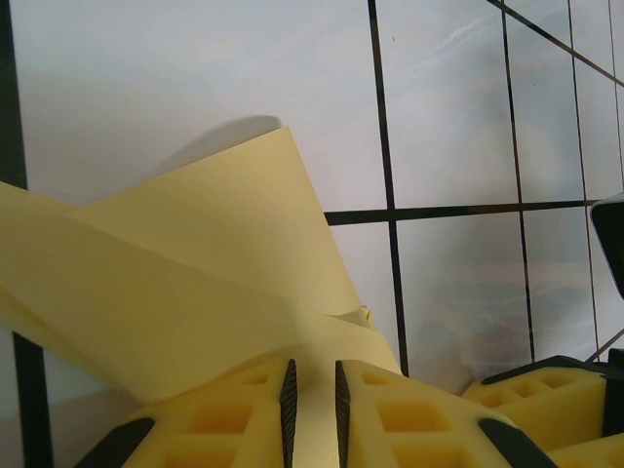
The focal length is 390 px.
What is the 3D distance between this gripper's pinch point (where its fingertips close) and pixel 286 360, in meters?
0.010

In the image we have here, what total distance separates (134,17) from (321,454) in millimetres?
115

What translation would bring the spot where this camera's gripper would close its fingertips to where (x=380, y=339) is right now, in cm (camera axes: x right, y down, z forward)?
(2.1, -0.2, 2.7)

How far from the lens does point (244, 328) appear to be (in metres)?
0.090

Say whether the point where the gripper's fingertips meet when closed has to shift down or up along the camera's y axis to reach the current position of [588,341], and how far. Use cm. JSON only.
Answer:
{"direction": "down", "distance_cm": 3.3}

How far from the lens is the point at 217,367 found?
85 mm

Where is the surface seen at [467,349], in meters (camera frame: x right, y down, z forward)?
(0.063, 0.045, 0.153)

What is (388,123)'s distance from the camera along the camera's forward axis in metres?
0.130

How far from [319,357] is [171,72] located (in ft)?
0.258

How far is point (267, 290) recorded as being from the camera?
0.096 metres

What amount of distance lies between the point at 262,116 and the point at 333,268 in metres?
0.046

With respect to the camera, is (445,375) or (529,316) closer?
(445,375)

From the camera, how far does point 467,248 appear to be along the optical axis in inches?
6.19

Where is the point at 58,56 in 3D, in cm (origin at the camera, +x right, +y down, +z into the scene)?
(-4.7, -3.4, 7.1)

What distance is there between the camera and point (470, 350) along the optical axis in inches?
6.10

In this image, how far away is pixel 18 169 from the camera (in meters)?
0.067

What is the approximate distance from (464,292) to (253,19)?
123 mm

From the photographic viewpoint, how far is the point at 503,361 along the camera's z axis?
0.172 m

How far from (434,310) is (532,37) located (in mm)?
173

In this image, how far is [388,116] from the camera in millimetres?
130

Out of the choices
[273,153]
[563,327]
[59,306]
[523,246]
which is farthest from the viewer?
[563,327]

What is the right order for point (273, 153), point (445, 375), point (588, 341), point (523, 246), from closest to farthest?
point (273, 153) → point (445, 375) → point (523, 246) → point (588, 341)

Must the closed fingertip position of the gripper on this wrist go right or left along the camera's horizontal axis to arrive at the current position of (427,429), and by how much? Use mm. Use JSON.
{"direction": "right", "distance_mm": 20}

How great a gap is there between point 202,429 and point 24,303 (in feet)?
0.124

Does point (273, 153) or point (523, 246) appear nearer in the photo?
point (273, 153)

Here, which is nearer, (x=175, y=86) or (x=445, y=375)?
(x=175, y=86)

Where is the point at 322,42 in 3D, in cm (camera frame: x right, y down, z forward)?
(0.4, -5.7, 11.3)
